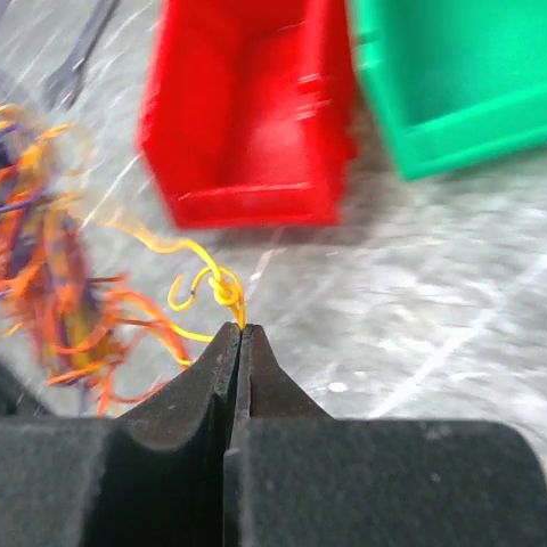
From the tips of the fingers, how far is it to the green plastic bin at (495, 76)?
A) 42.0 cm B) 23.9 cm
B
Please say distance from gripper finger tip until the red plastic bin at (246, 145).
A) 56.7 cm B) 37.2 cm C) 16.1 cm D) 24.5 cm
D
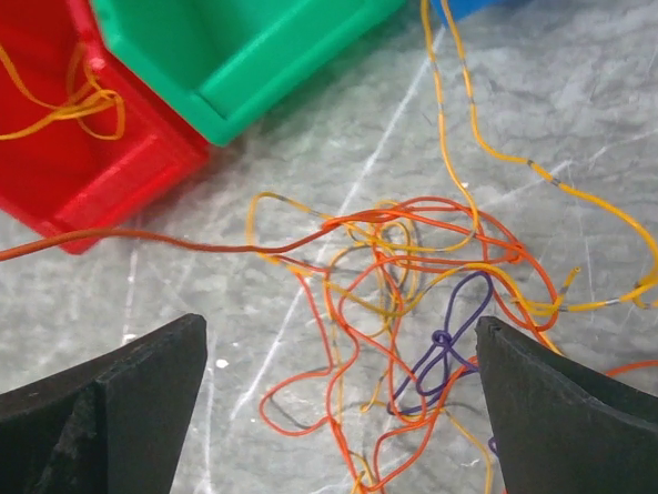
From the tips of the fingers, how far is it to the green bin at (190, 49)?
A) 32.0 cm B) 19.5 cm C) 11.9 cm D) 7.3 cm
B
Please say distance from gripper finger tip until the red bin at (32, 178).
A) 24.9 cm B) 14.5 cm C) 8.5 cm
A
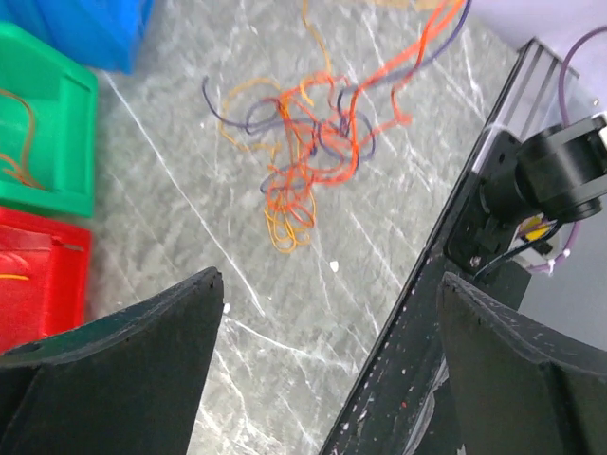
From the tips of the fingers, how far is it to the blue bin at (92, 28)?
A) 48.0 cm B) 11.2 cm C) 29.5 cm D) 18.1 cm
C
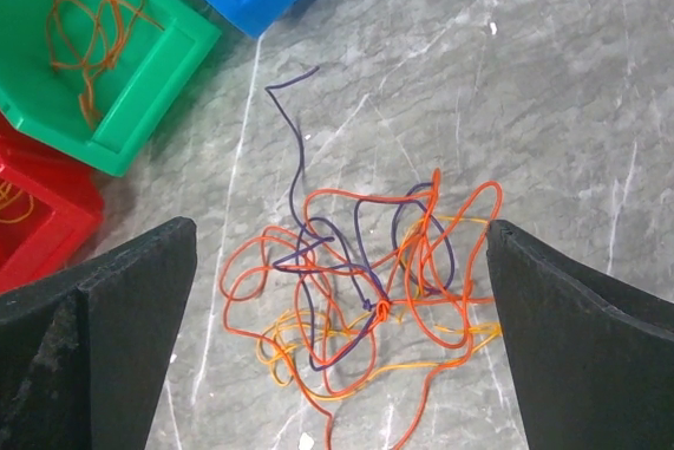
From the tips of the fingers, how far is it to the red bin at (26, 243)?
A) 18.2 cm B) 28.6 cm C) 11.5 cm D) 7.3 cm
B
